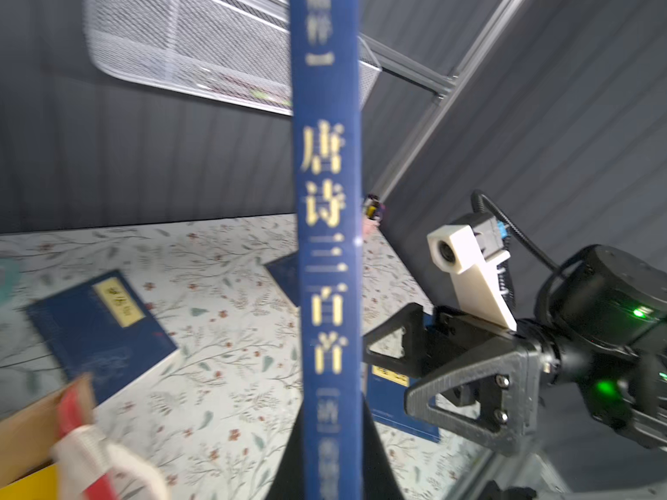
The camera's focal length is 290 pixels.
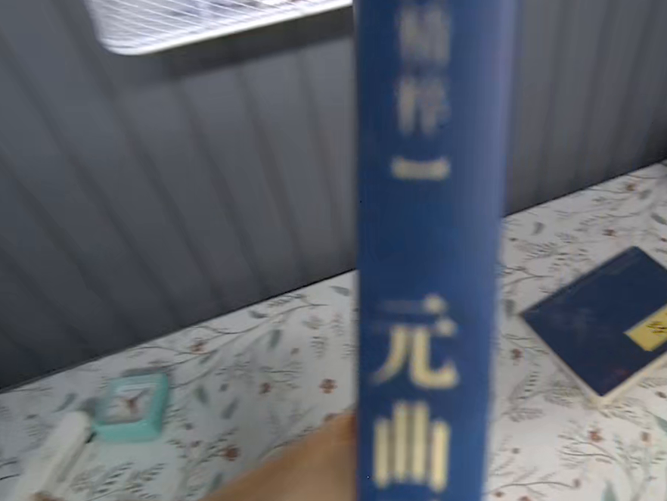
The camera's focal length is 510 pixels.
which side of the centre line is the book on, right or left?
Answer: right
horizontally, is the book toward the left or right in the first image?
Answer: left
